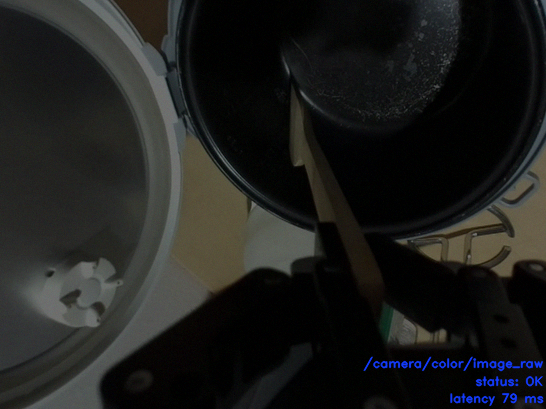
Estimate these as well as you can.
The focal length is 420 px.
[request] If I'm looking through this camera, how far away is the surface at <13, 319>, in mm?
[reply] 246 mm or so.
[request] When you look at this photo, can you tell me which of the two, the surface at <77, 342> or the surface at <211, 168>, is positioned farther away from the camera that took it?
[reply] The surface at <211, 168> lies farther out.
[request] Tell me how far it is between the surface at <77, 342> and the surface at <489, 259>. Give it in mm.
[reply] Estimated: 519 mm.
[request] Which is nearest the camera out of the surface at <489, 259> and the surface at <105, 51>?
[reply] The surface at <105, 51> is in front.
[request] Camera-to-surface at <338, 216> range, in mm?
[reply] 163 mm or so.
